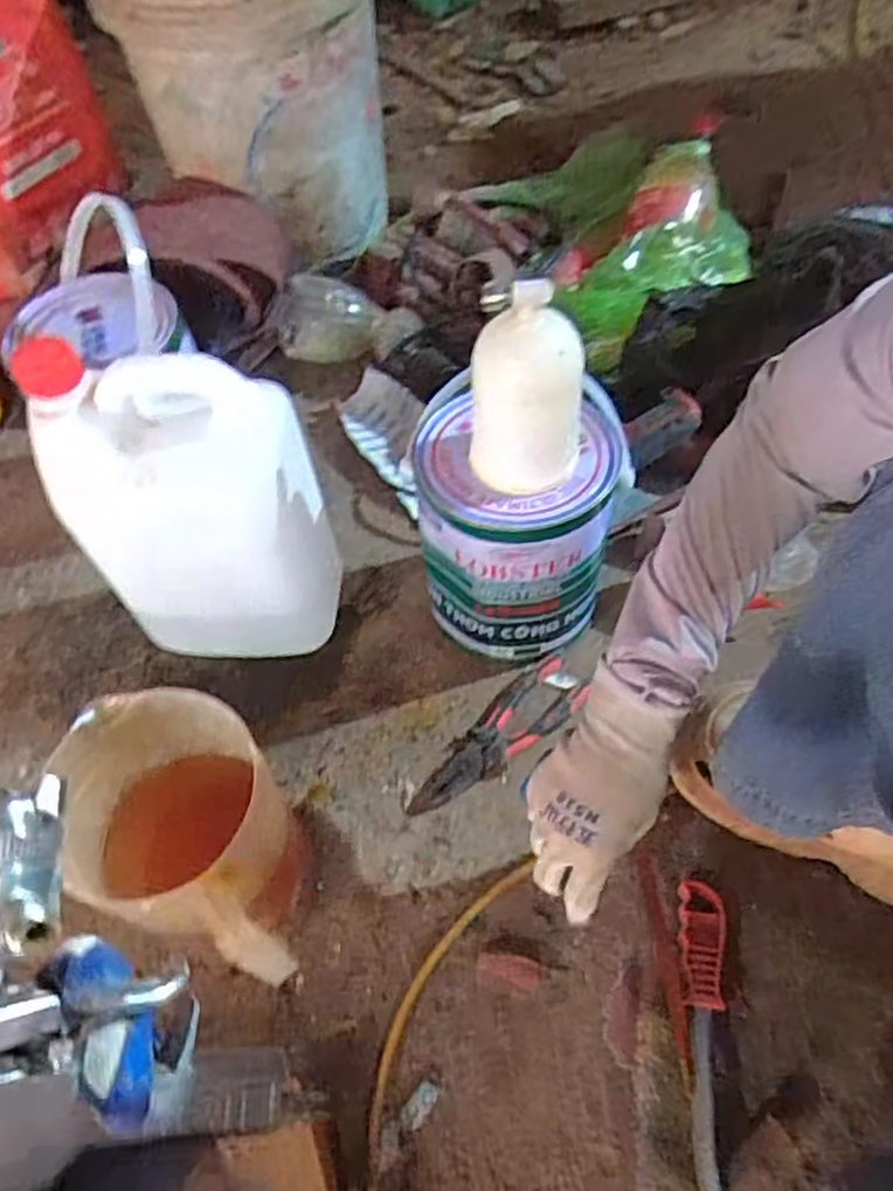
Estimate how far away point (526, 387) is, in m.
0.522
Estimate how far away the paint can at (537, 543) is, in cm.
68.6
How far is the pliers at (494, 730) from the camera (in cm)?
68.8
